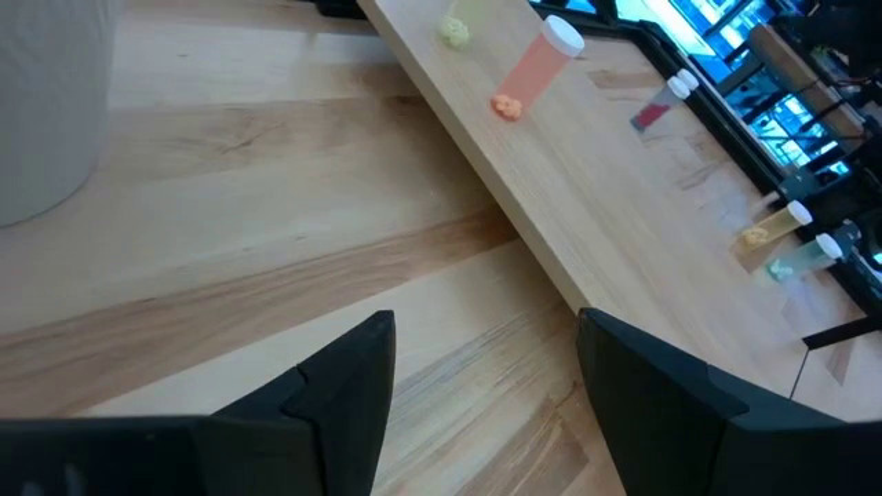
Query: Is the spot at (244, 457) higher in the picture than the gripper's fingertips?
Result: No.
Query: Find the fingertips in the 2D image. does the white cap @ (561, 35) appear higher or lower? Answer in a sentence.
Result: In the 2D image, the white cap @ (561, 35) appears higher than the fingertips.
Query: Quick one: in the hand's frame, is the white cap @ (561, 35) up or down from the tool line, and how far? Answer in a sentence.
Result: Go 3.3 in up.
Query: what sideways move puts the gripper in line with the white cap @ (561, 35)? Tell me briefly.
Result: 2.2 in to the right, approximately.
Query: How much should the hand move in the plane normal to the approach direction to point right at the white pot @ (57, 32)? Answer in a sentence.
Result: Shift 4.8 in to the left and 2.8 in up.
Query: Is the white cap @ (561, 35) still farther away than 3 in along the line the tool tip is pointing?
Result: Yes.
